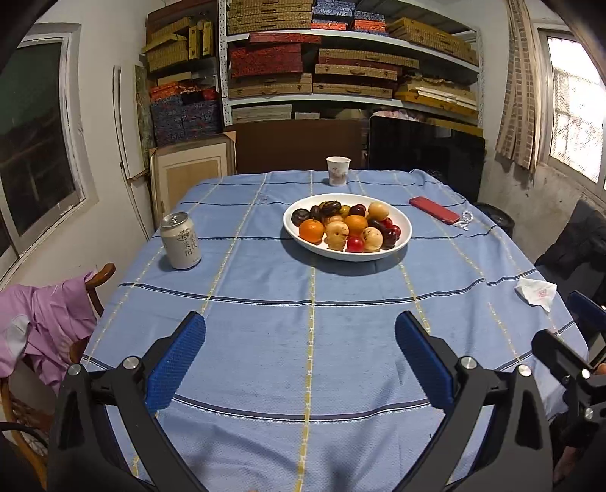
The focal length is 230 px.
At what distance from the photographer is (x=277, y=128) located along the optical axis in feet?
4.383

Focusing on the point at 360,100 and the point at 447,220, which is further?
the point at 360,100

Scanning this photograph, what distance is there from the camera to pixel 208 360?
244mm

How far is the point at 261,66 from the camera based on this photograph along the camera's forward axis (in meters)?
1.039

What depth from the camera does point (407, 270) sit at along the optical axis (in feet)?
1.219

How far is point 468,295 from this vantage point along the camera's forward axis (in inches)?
12.03

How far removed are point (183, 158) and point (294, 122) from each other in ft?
2.524

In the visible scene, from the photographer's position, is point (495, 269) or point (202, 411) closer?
point (202, 411)

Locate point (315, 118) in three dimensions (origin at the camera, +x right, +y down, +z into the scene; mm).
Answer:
(106, -863, 1358)

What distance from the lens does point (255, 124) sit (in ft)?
4.332

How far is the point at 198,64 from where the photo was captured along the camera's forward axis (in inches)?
47.55

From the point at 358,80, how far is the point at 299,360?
1.586 metres

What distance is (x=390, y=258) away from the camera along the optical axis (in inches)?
15.78

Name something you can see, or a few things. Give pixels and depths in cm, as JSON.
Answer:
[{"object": "white plate", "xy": [404, 235], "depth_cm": 41.6}]

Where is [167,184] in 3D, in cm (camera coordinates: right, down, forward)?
(-91.3, -44.8, 138.5)

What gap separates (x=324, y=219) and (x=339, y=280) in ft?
0.483

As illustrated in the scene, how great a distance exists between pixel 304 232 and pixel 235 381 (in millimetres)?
270

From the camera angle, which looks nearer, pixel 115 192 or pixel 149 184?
pixel 115 192
